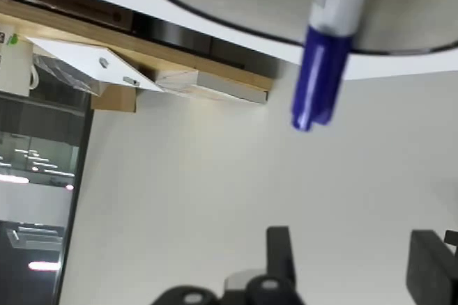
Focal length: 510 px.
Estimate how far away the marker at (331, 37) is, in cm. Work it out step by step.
Physical size ~ 1.4 cm
Opposite edges: (307, 31), (352, 42)
Size in pixels = sqrt((352 - 307)**2 + (42 - 31)**2) = 46 px
Depth = focal length * physical size / size in pixels = 510 * 1.4 / 46 = 15.5 cm
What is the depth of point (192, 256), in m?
1.565
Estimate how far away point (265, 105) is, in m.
1.320
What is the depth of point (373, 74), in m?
0.594
